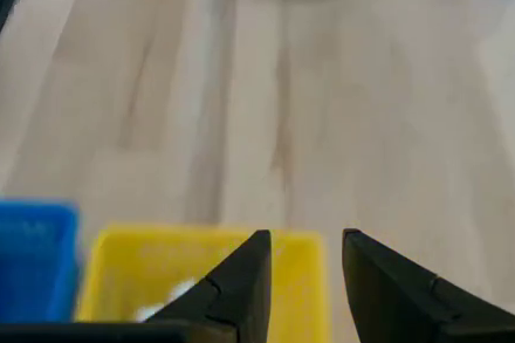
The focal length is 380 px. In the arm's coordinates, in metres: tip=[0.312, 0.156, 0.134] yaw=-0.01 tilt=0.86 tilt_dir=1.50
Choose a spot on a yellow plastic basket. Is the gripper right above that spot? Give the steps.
Yellow plastic basket: at (296, 261)
Where the gripper would land: (268, 321)
Gap right in the picture ~ 0.012 m
Gap up in the picture ~ 0.025 m
Picture right, in the arm's axes = (cos(yaw), sin(yaw)) = (cos(-0.01), sin(-0.01)) = (1.000, -0.010)
Picture up, in the arm's axes = (-sin(yaw), cos(yaw)) = (0.010, 1.000)
Move = gap right * picture right + gap up * picture up = 0.012 * (1.000, -0.010) + 0.025 * (0.010, 1.000) = (0.012, 0.025) m
Target = tip + move = (0.312, 0.156) + (0.012, 0.025) = (0.324, 0.181) m
Length of the move = sqrt(0.012**2 + 0.025**2) = 0.028 m
Lined up (within 0.02 m)? 0.028 >= 0.02, so no
